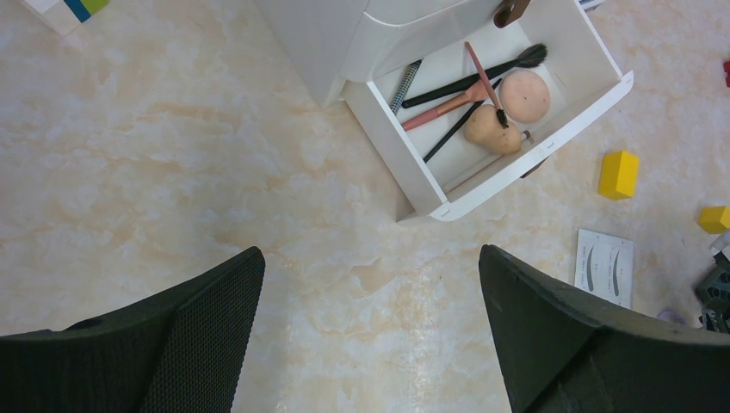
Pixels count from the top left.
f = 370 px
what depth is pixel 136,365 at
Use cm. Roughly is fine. 7 cm
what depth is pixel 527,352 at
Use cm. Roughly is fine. 10 cm
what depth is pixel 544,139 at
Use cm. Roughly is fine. 33 cm
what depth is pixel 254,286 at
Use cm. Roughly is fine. 14 cm
